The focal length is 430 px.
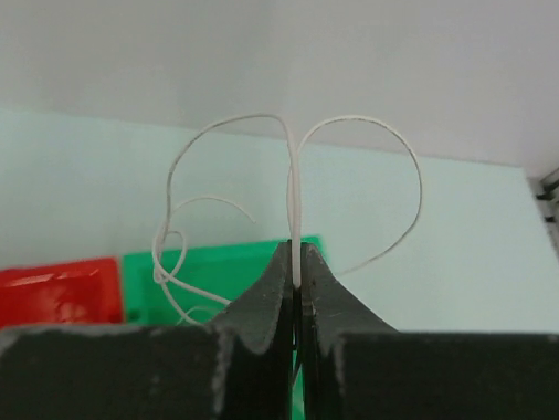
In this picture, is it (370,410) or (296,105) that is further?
(296,105)

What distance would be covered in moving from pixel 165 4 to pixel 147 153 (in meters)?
0.126

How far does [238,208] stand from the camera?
1.191 ft

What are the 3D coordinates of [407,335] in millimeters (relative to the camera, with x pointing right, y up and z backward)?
(10, -10, -34)

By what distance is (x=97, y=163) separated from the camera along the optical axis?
0.351 metres

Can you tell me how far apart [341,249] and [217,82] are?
0.564 feet

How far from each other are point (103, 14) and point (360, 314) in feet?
0.922

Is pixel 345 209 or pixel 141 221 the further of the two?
pixel 345 209

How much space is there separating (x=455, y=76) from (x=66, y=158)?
1.058 feet

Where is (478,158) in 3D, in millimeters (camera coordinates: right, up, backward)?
(218, 56, -460)

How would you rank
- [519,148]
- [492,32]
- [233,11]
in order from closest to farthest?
[233,11]
[492,32]
[519,148]

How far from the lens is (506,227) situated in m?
0.435

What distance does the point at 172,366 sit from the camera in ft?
0.109

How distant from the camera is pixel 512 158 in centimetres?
46.5

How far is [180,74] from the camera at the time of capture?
0.333 meters

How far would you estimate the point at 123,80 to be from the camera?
33.5cm

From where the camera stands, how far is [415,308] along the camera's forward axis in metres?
0.361
